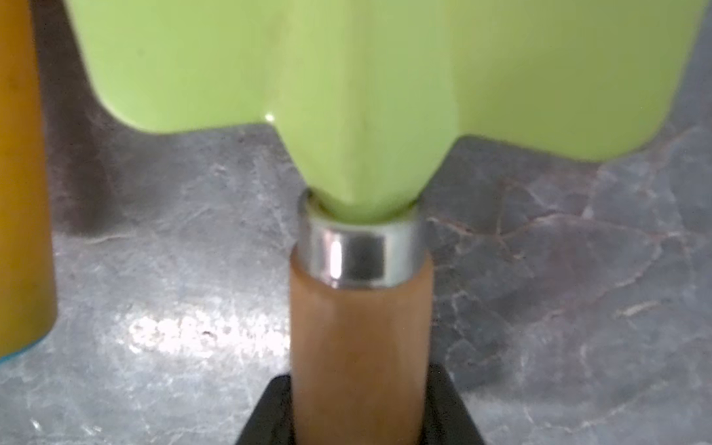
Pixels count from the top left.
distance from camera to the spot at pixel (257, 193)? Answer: about 3.7 in
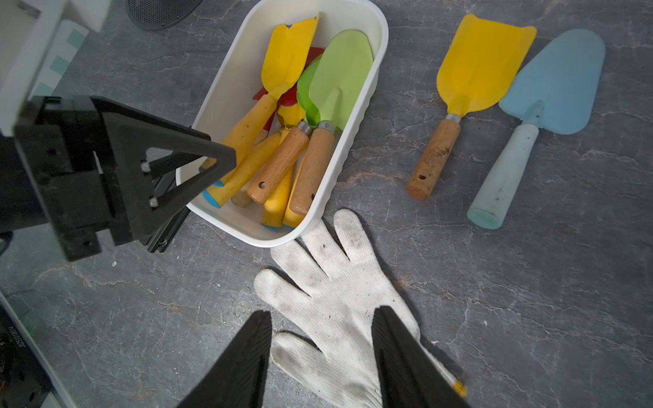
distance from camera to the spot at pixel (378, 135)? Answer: about 10.4 in
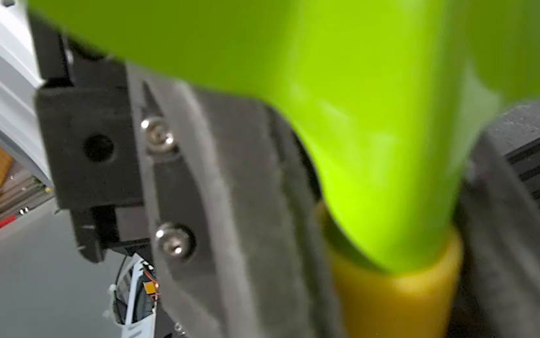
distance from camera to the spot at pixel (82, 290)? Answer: about 23.2 in
